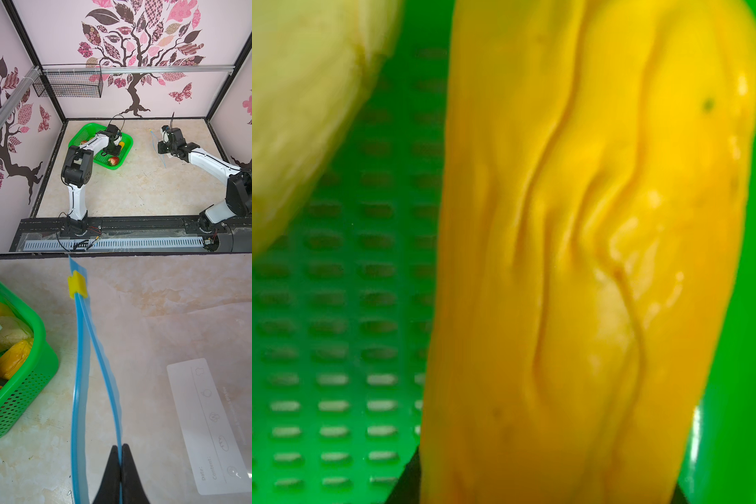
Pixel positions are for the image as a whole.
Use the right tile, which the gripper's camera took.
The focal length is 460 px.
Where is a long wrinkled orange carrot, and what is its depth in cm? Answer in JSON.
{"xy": [594, 204], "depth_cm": 5.6}
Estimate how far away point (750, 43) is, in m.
0.061
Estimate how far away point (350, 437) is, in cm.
11.5
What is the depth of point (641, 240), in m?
0.057
